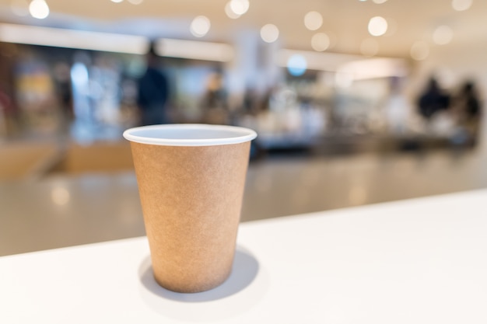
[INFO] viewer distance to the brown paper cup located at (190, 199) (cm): 19.9
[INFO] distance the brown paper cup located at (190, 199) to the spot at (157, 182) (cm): 2.1
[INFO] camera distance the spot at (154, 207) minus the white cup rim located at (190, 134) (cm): -3.8
